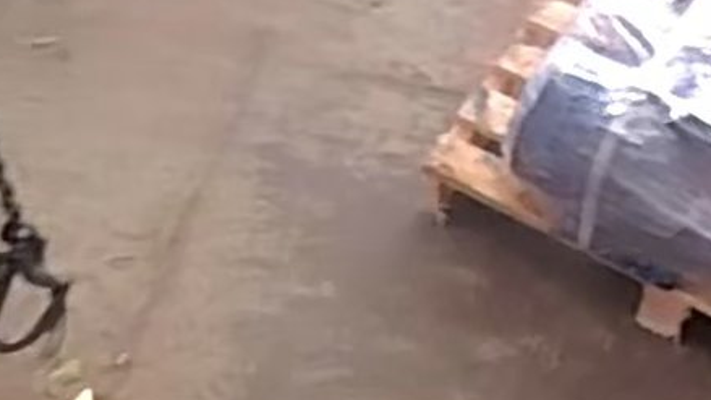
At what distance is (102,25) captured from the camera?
2123mm

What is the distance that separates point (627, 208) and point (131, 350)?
690 millimetres

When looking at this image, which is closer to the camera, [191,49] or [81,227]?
[81,227]

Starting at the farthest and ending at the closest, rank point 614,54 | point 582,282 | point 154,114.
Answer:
1. point 154,114
2. point 582,282
3. point 614,54

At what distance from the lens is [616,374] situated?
164.4cm

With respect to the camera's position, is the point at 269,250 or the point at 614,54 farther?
the point at 269,250

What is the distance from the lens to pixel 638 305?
5.622ft

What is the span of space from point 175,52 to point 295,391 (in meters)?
0.71

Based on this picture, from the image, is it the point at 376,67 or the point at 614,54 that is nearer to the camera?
the point at 614,54

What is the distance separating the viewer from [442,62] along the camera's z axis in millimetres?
2049

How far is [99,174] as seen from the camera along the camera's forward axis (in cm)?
189.4

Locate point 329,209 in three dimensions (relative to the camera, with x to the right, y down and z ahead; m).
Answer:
(-0.039, 0.015, 1.851)

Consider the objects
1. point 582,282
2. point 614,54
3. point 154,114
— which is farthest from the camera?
point 154,114

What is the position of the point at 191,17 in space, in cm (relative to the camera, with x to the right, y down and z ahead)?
(-28.6, -32.1, 213.0)

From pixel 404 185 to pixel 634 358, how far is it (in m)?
0.46

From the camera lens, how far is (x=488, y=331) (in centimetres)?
169.7

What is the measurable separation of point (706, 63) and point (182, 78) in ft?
2.91

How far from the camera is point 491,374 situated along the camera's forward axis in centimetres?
165.5

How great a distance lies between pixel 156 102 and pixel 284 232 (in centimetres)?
35.4

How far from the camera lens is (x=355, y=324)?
169.5 centimetres

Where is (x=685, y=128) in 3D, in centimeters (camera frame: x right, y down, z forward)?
(39.7, -8.6, 143.7)

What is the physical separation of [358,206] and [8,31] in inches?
28.33

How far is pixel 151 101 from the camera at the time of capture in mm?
1991
